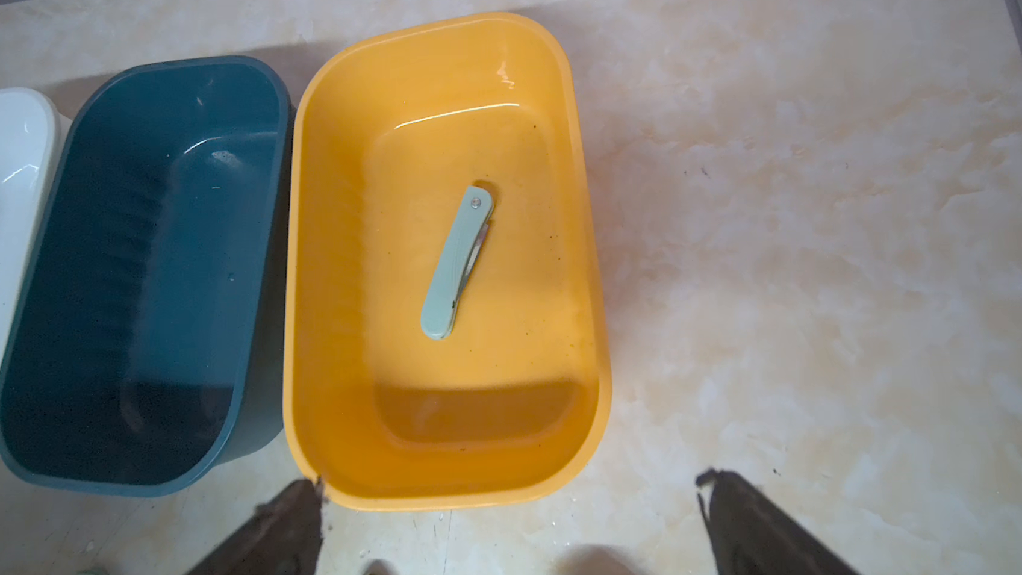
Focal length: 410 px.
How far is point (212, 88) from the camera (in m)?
0.28
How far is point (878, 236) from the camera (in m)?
0.24
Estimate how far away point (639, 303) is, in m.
0.26
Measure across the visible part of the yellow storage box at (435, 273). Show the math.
Real span ~ 24.7 cm
Endpoints: (410, 28), (459, 508)
Span in the image = sqrt((459 - 410)**2 + (508 - 28)**2) = 482 px
